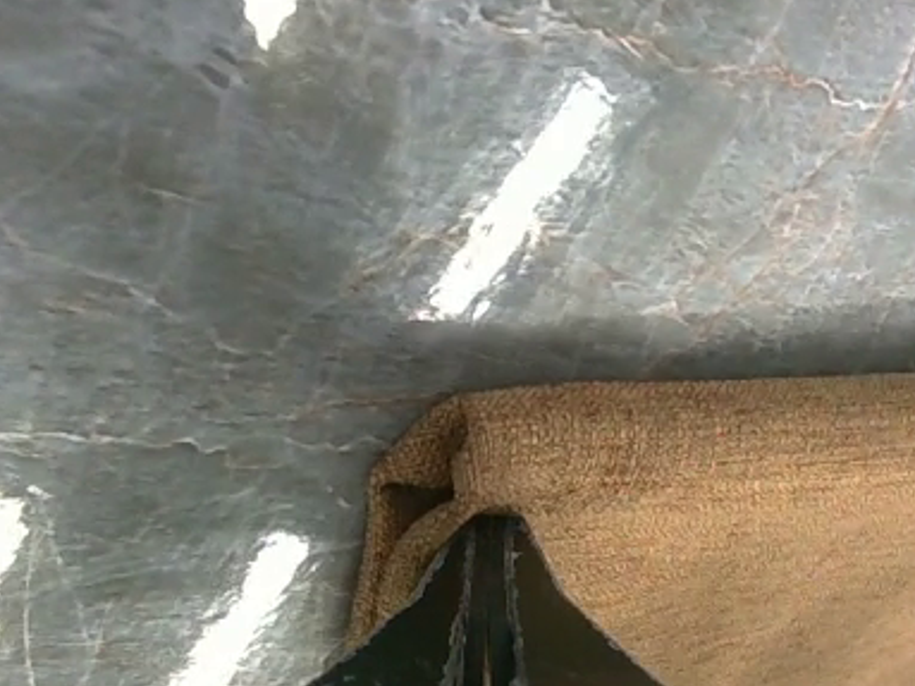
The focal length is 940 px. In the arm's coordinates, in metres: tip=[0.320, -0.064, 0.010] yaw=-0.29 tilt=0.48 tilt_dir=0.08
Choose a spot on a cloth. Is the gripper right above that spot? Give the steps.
Cloth: at (803, 548)
Spot straight below the gripper: (477, 519)
Gap right in the image: about 0.066 m
Gap up in the image: about -0.029 m
Image right, in the arm's axes = (cos(yaw), sin(yaw)) = (cos(-0.29), sin(-0.29)) = (0.958, -0.286)
Image up, in the arm's axes = (-sin(yaw), cos(yaw)) = (0.286, 0.958)
Move = gap right * image right + gap up * image up = 0.066 * (0.958, -0.286) + (-0.029) * (0.286, 0.958) = (0.055, -0.047) m
New position = tip + move = (0.320, -0.064) + (0.055, -0.047) = (0.375, -0.111) m
Distance to move = sqrt(0.055^2 + (-0.047)^2) = 0.072 m
Lined up (within 0.02 m)? 0.072 >= 0.02, so no
